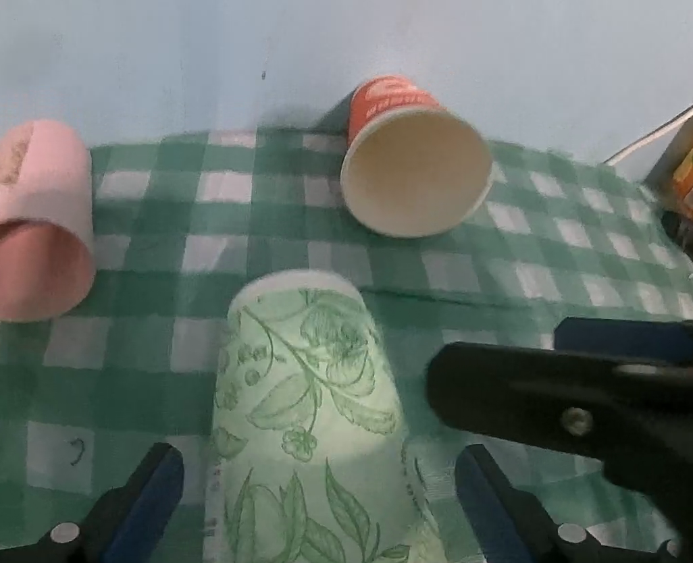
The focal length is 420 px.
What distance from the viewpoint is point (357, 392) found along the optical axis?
119mm

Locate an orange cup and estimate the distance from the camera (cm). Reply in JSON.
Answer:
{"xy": [415, 165], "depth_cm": 23.0}

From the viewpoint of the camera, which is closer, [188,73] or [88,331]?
[88,331]

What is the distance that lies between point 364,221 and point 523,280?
115 mm

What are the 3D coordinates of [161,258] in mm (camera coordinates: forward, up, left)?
(215, 15, 102)

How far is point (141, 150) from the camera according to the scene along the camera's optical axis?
0.877ft

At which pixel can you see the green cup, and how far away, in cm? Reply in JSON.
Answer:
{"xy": [313, 488], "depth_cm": 9.4}

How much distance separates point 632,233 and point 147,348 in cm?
42.7

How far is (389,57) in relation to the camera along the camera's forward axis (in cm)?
27.4

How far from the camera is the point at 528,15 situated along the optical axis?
25.2 cm

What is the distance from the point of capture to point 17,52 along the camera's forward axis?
181 mm

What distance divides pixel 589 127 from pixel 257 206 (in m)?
0.34

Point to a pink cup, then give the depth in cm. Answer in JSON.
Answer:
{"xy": [29, 232], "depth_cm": 18.3}

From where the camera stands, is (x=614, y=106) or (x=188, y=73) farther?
(x=614, y=106)

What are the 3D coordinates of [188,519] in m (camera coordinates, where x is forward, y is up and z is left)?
(0.140, -0.096, 0.064)

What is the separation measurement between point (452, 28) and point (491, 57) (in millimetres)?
45

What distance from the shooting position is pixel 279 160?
0.28 m

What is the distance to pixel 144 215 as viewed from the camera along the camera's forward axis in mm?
231

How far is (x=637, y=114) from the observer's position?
0.34 m

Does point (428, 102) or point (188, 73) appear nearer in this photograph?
point (428, 102)
